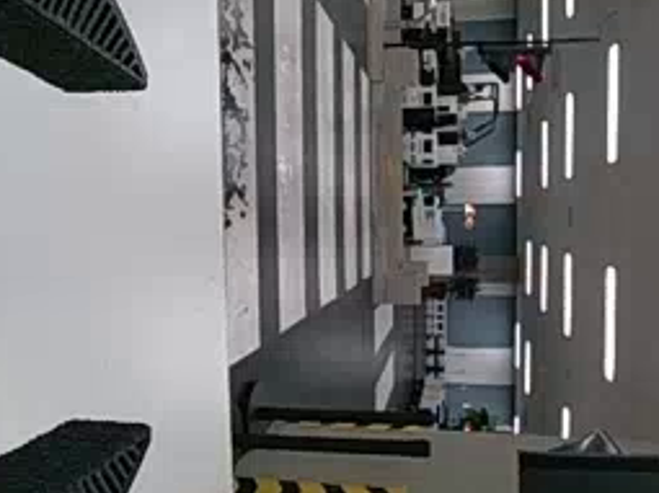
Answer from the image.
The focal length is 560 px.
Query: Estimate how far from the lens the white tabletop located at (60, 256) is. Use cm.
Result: Its depth is about 37.2 cm.
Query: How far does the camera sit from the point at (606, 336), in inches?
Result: Maybe 241.6 in.
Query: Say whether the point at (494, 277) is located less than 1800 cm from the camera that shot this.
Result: yes
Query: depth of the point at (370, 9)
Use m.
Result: 6.379 m or so.
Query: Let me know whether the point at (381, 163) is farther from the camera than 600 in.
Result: no
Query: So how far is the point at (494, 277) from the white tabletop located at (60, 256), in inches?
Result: Best guess: 508.6 in.
